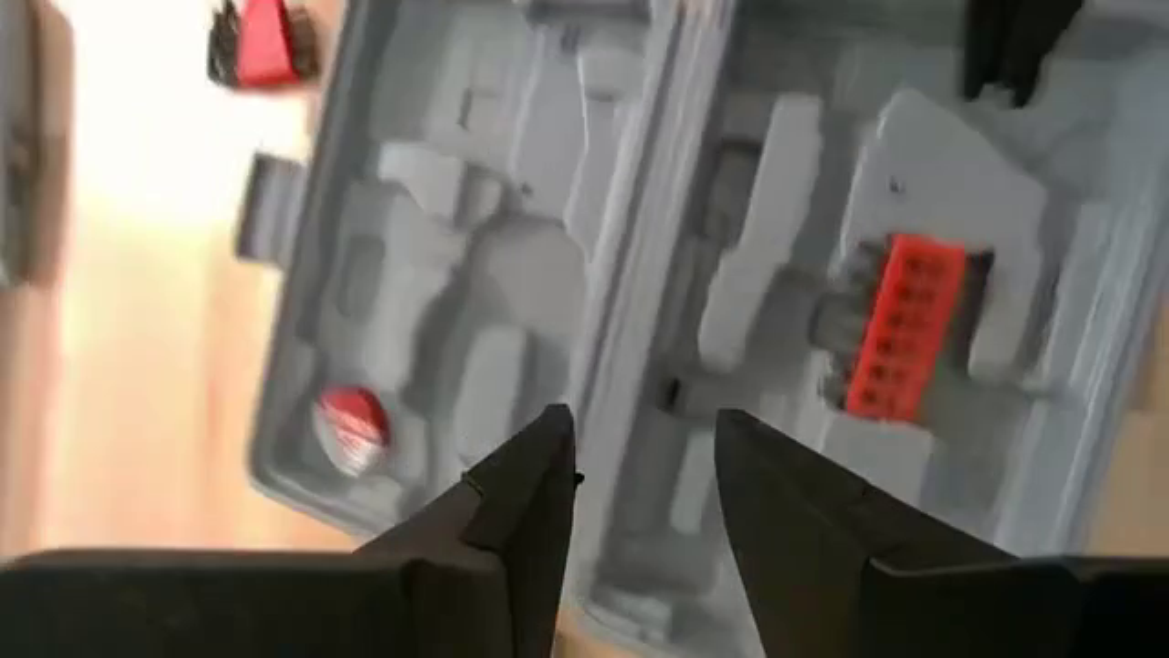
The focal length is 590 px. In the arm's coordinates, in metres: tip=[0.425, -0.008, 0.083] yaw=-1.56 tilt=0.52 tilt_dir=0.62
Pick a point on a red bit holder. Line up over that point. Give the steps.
Red bit holder: at (916, 304)
Spot straight below the gripper: (702, 413)
Gap right in the image ≈ 0.058 m
Gap up in the image ≈ 0.030 m
Image right, in the arm's axes = (cos(yaw), sin(yaw)) = (cos(-1.56), sin(-1.56)) = (0.011, -1.000)
Image up, in the arm's axes = (-sin(yaw), cos(yaw)) = (1.000, 0.011)
Move = gap right * image right + gap up * image up = 0.058 * (0.011, -1.000) + 0.030 * (1.000, 0.011) = (0.031, -0.058) m
Target = tip + move = (0.425, -0.008) + (0.031, -0.058) = (0.456, -0.066) m
Length of the move = sqrt(0.031^2 + (-0.058)^2) = 0.066 m
Lined up before moving (within 0.02 m)? 0.066 >= 0.02, so no
